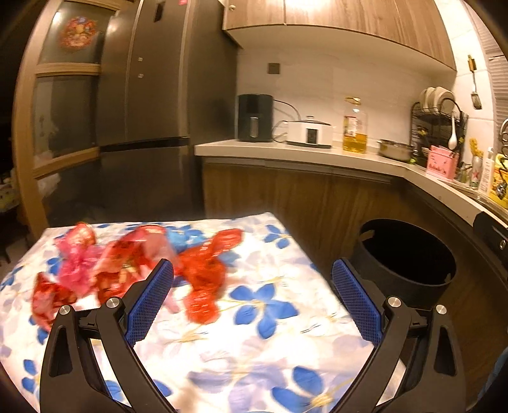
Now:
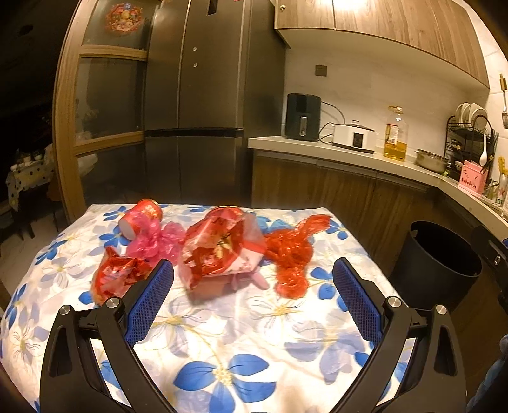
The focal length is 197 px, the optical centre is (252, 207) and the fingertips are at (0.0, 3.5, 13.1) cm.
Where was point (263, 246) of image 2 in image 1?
[176, 266]
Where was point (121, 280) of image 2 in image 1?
[50, 304]
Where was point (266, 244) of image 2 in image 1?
[181, 263]
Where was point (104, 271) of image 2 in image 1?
[36, 295]
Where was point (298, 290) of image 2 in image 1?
[205, 315]
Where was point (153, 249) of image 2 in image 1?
[76, 274]
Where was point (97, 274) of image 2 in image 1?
[32, 298]
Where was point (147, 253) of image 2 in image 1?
[72, 278]
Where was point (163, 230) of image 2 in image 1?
[85, 254]
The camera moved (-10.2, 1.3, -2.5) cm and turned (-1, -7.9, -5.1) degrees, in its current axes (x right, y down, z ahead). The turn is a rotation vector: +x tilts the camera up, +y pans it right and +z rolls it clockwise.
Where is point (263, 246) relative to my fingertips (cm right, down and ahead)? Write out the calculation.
In image 1: (176, 266)
Lens distortion: too large to triangulate
Depth ≈ 31.2 cm
Right of the camera = (x − centre x) × depth ÷ focal length = (263 − 252) × 31.2 ÷ 197 = 1.7 cm
Down from the camera = (y − centre y) × depth ÷ focal length = (246 − 207) × 31.2 ÷ 197 = 6.2 cm
Offset = (right, down, depth) − fingertips = (1.7, 6.2, 31.2) − (0.0, 3.5, 13.1) = (1.7, 2.7, 18.1) cm
Would the fingertips close on that exact spot? no
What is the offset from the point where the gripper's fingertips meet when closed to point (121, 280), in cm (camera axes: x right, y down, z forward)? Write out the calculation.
In image 1: (50, 304)
Lens distortion: too large to triangulate
Depth ≈ 18.9 cm
Right of the camera ≈ -16.1 cm
Down from the camera ≈ 8.9 cm
Offset = (right, down, depth) − fingertips = (-16.1, 8.9, 18.9) − (0.0, 3.5, 13.1) = (-16.1, 5.4, 5.8) cm
Would the fingertips close on that exact spot? no
